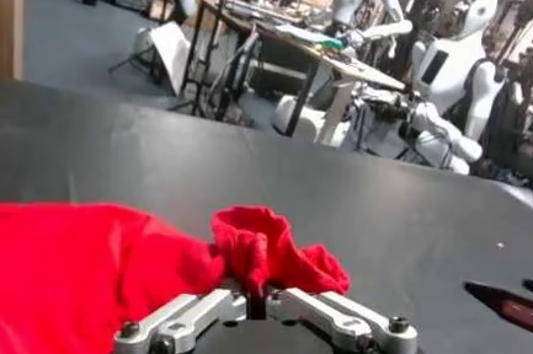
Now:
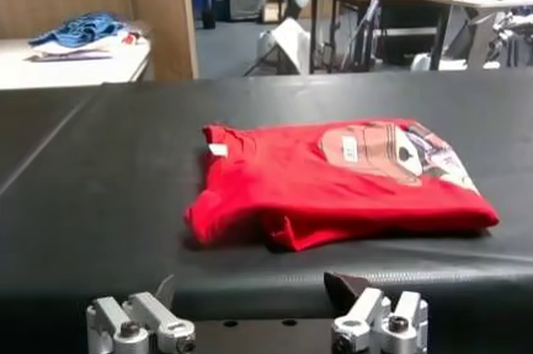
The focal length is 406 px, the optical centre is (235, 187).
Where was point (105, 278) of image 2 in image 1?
out of view
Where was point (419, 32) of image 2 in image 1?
[290, 74]
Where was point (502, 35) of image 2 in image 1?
[356, 101]
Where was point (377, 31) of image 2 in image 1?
[254, 61]
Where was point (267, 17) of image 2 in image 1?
[153, 13]
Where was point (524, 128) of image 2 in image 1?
[365, 245]
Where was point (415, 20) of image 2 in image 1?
[289, 61]
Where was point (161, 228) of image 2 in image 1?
out of view
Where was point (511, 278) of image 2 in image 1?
out of view
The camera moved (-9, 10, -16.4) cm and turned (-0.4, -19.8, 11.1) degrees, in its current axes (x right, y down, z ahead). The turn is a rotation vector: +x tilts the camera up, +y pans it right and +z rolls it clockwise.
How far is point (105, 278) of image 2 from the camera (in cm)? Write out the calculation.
Match in image 1: out of view, so can't triangulate
Depth by eye ≈ 32.1 cm
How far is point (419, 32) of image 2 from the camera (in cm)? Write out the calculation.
Match in image 1: (290, 74)
Lens distortion: small
With the camera's turn undone = (290, 74) rotated by (0.4, 19.8, -11.1) degrees = (419, 35)
Shift in y = 35 - 32 = 3 px, too small to triangulate
Depth by eye ≈ 376.8 cm
